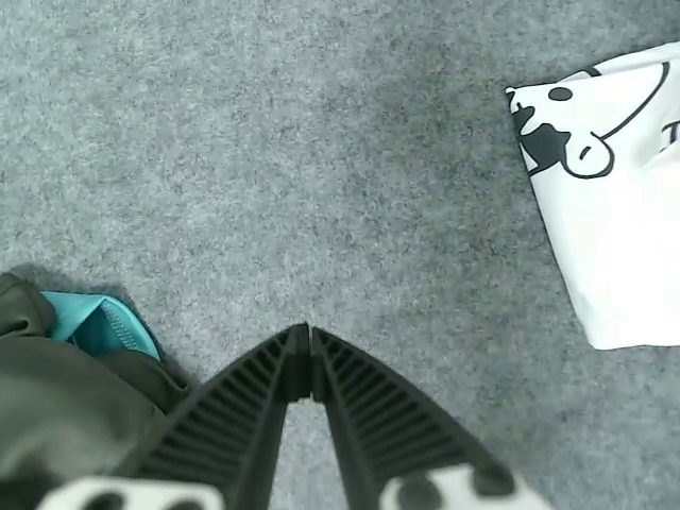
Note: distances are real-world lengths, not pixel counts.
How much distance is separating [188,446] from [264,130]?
179 mm

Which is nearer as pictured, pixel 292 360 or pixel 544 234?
pixel 292 360

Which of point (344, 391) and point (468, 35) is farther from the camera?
point (468, 35)

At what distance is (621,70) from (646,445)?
0.203m

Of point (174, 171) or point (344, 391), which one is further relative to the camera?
point (174, 171)

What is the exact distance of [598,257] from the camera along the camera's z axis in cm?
24.9

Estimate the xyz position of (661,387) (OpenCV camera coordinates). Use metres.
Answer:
(0.180, 0.074, 0.264)

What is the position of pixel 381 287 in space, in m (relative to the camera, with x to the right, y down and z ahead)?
(0.027, 0.019, 0.254)

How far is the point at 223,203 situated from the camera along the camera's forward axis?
246mm

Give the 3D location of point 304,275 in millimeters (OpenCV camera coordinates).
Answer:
(-14, 13, 253)

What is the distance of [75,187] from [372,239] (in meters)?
0.153

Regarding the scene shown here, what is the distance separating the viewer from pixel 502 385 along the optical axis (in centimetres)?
26.4

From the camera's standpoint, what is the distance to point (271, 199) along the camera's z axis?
0.245m

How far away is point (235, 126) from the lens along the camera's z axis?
0.784 ft

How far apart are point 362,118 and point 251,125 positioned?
0.180 feet

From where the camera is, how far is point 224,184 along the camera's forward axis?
0.803ft

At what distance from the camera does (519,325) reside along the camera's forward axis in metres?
0.257

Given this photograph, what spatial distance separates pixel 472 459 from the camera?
8.3 cm

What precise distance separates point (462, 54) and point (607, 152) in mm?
85

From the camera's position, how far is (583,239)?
24.7cm

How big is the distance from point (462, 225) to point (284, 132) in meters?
0.101
